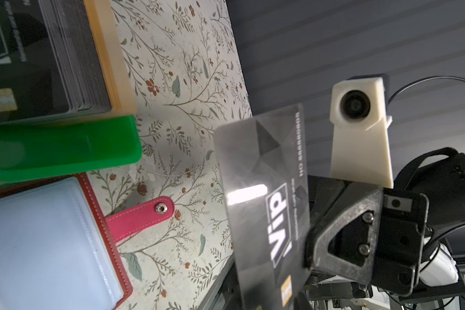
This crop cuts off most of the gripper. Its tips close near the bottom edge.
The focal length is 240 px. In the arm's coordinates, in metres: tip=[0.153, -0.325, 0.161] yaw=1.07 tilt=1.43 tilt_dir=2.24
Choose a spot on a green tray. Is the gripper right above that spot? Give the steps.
Green tray: at (16, 152)
Spot straight below the gripper: (264, 309)
Gap right in the image: about -0.052 m
Gap up in the image: about 0.082 m
Image right, in the arm's axes = (cos(yaw), sin(yaw)) = (cos(1.07), sin(1.07)) = (0.480, 0.877)
Image up, in the arm's axes = (-sin(yaw), cos(yaw)) = (-0.877, 0.480)
Move = gap right * image right + gap up * image up = -0.052 * (0.480, 0.877) + 0.082 * (-0.877, 0.480) = (-0.097, -0.006) m
Goal = tip + move = (0.153, -0.325) + (-0.097, -0.006) = (0.056, -0.331) m
Length of the move = sqrt((-0.097)^2 + (-0.006)^2) = 0.097 m
Lined up (within 0.02 m)? 0.097 >= 0.02, so no
